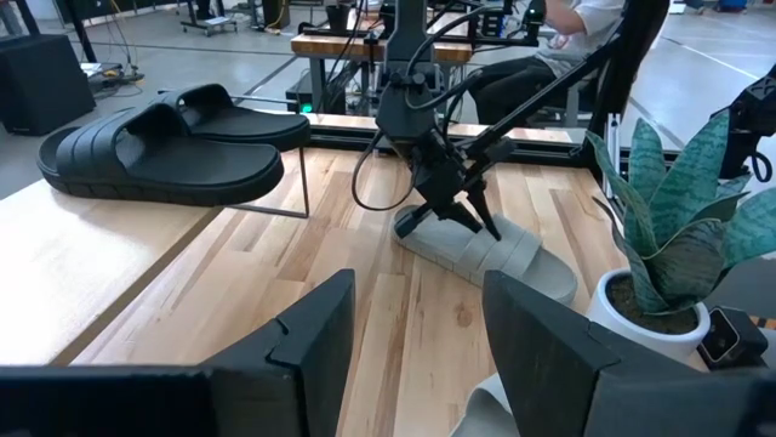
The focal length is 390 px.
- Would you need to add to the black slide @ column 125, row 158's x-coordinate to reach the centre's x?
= yes
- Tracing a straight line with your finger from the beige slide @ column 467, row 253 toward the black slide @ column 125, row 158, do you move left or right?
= left
